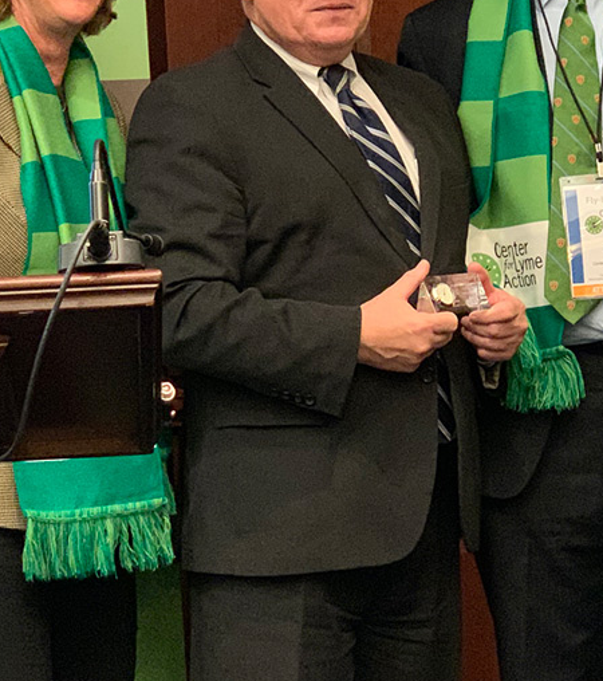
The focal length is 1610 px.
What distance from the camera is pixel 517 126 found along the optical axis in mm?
2575

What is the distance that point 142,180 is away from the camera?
237cm

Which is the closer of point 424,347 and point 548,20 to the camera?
point 424,347

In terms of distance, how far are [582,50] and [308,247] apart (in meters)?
0.62

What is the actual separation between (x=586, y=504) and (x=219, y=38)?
50.1 inches

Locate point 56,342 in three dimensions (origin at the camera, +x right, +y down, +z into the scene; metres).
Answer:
(-0.24, 0.00, 1.56)

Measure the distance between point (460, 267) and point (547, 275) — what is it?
0.16m

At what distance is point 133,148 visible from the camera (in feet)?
7.95

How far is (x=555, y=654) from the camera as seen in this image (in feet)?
8.52

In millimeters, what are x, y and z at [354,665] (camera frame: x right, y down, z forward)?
(80, 492, 2442)

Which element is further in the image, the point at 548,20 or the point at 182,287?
the point at 548,20

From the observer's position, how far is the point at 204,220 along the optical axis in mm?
2284

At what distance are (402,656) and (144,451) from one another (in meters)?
0.88

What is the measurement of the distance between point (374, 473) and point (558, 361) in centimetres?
39

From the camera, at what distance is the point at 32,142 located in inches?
97.7

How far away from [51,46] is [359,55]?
0.50m

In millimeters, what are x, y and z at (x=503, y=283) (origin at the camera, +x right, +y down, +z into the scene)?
(325, -92, 2595)

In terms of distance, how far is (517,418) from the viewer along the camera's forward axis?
100 inches

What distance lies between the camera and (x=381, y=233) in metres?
2.35

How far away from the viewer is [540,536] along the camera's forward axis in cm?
256
